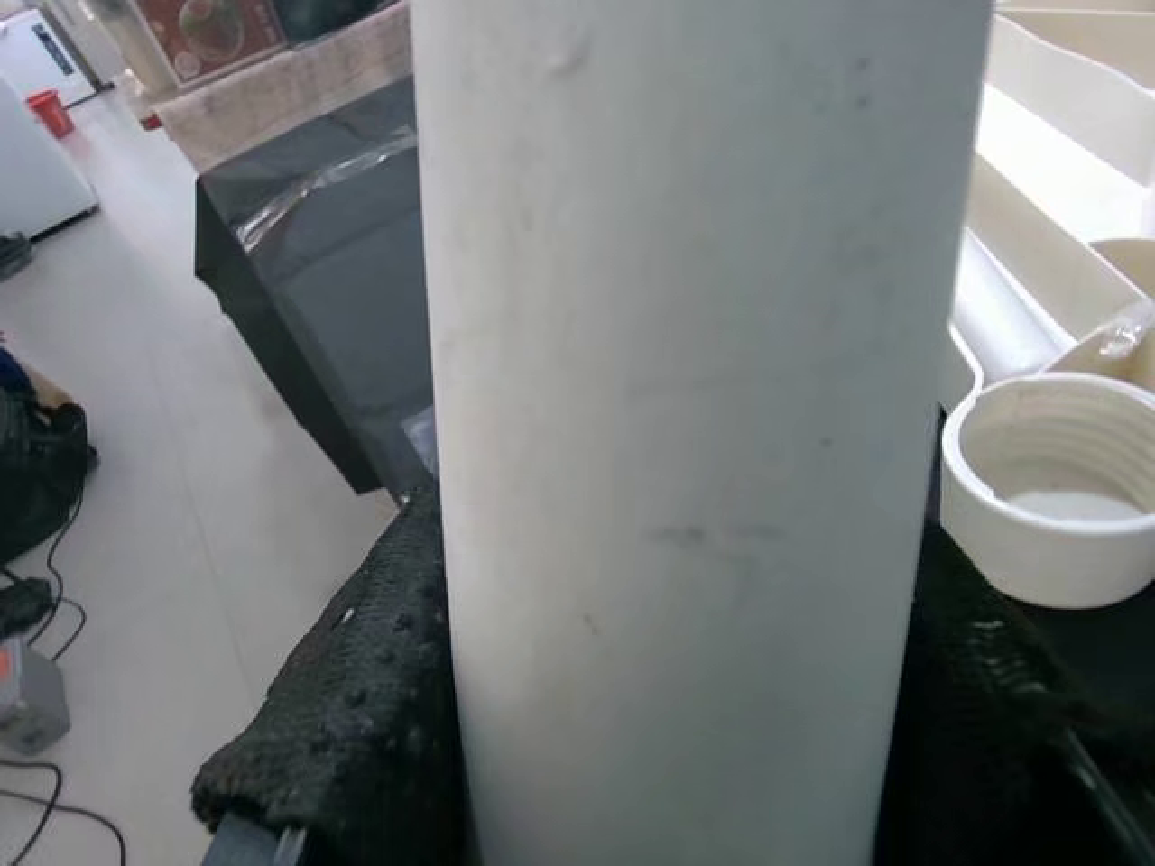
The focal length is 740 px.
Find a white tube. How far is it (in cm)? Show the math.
Pixel: (695, 202)
Opposite edges: (439, 432), (928, 432)
Span in the image = 928 − 439 = 489 px
Real span ≈ 3.9 cm
Distance from the camera = focal length × real span ÷ span in the image = 740 × 3.9 ÷ 489 = 5.9 cm
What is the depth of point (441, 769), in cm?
6.0
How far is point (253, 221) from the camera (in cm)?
58.9
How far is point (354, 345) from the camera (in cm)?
41.6
